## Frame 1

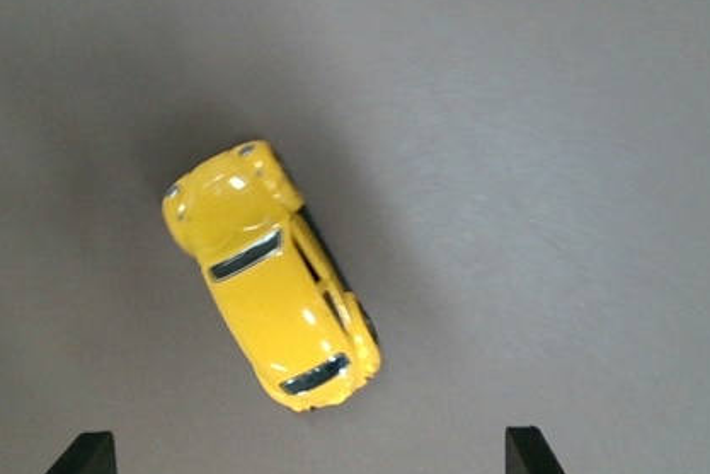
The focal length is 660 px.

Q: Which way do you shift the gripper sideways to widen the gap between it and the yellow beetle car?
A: right
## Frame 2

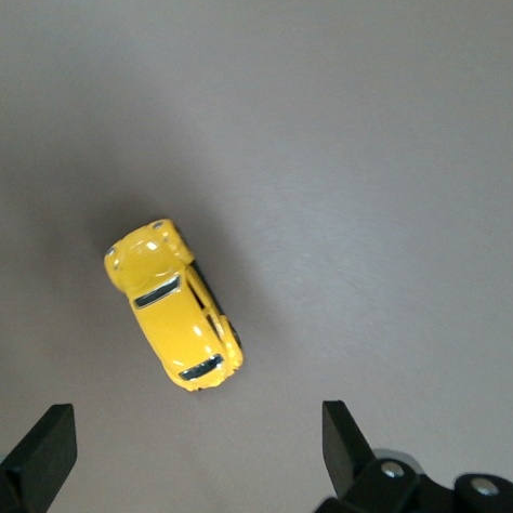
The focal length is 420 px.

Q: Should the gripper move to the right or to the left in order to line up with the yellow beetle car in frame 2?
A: left
